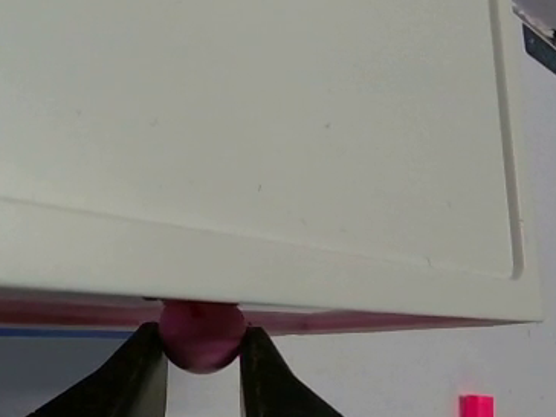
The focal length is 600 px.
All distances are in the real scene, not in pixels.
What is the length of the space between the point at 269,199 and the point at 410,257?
0.127ft

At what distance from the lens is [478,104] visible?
0.153m

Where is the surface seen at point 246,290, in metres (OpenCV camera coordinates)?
(-0.005, 0.012, 0.085)

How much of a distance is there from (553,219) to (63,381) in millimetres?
549

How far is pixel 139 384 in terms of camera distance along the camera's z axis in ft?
0.337

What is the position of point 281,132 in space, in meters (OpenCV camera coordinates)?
(0.000, -0.012, 0.098)

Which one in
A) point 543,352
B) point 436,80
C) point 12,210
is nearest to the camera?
point 12,210

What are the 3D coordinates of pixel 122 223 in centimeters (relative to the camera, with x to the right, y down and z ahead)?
(-1.9, 0.2, 7.2)

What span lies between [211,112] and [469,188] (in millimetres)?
76

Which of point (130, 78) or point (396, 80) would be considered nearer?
point (130, 78)

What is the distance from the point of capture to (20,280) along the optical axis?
6.2 centimetres

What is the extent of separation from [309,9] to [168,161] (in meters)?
0.045

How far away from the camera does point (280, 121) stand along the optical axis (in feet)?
0.321

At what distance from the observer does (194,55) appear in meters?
0.087

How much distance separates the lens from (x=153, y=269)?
0.074 metres

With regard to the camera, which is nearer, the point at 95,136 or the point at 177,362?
the point at 95,136

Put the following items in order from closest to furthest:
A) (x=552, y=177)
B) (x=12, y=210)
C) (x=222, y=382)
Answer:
(x=12, y=210), (x=222, y=382), (x=552, y=177)

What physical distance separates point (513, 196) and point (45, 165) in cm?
12.2

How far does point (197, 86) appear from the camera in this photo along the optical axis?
8.6cm

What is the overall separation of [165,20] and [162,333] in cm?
7.1

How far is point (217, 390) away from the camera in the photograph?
278mm

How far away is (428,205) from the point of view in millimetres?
126

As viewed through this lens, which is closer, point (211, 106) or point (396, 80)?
point (211, 106)
